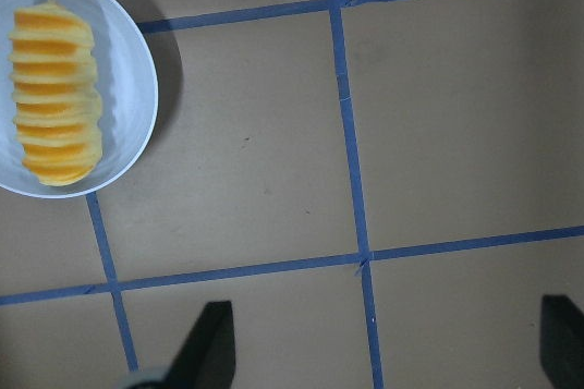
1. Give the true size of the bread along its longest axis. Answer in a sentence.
It's about 15.1 centimetres long.
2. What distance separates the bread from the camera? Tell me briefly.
About 40.6 centimetres from the camera.
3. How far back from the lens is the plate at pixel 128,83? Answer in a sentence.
Its depth is about 44.5 centimetres.
